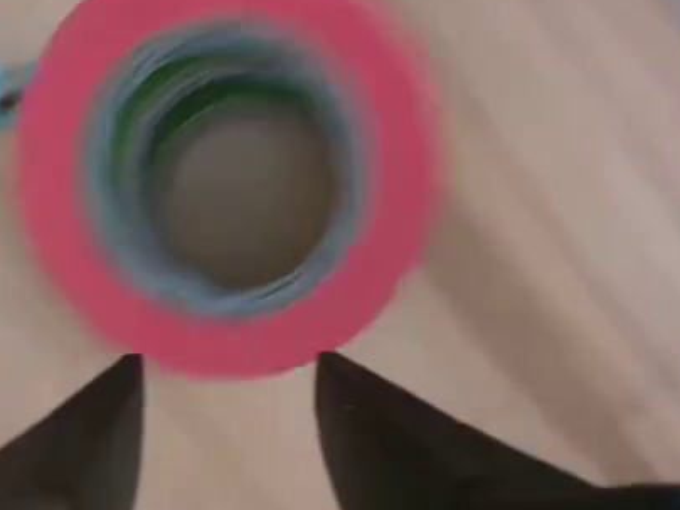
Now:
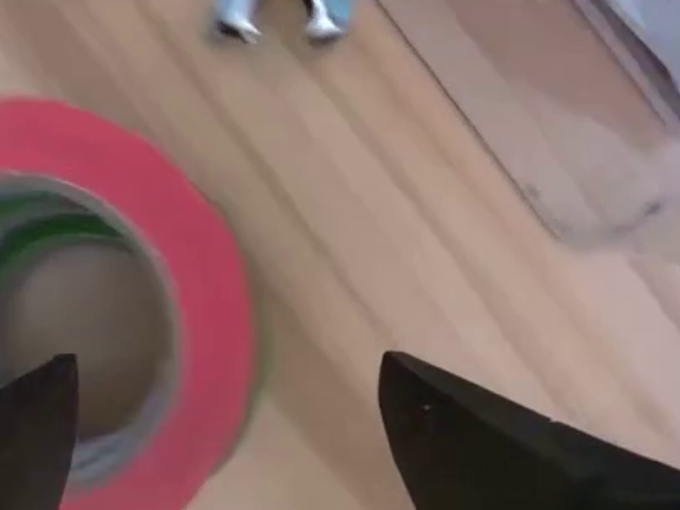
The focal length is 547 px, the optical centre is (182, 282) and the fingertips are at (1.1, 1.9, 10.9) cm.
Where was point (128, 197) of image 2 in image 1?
[323, 41]
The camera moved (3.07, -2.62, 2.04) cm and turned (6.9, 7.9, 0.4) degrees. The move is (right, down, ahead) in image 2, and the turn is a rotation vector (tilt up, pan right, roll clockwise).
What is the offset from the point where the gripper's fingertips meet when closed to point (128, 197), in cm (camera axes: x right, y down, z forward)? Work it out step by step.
Match in image 1: (323, 41)
Lens distortion: small
With the camera's turn undone = (323, 41) rotated by (-6.9, -7.9, -0.4) degrees = (239, 120)
Disparity in x = 239 - 128 = 111 px
Pixels from centre = 239 - 182 = 57 px
Depth = (focal length * move right - pixels from centre * move ahead) / disparity = (547 * 3.07 - 57 * 2.04) / 111 = (1679.29 - 116.28) / 111 = 1563.01 / 111 = 14.1 cm
Right of the camera = (x - centre x) * depth / focal length = (128 - 182) * 14.1 / 547 = -1.4 cm
Down from the camera = (y - centre y) * depth / focal length = (197 - 282) * 14.1 / 547 = -2.2 cm
Offset = (right, down, depth) - fingertips = (-1.4, -2.2, 14.1) - (1.1, 1.9, 10.9) = (-2.5, -4.1, 3.2) cm
If I closed now, would that point be between the fingertips? no
